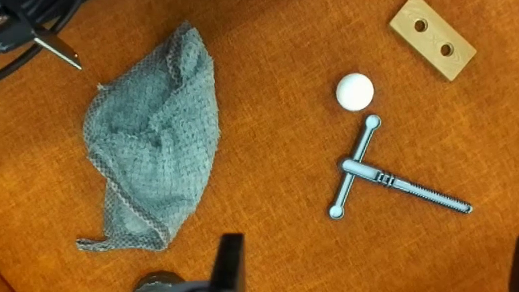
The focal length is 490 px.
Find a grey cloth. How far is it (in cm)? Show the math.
Pixel: (156, 144)
Edges: (144, 249), (156, 47)
Span in pixels = √((156 - 144)² + (249 - 47)²) = 202 px
Physical span ≈ 20.5 cm
Distance = focal length · physical span / span in pixels = 490 · 20.5 / 202 = 49.7 cm
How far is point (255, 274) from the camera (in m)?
0.531
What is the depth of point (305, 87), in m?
0.511
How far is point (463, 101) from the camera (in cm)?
52.4
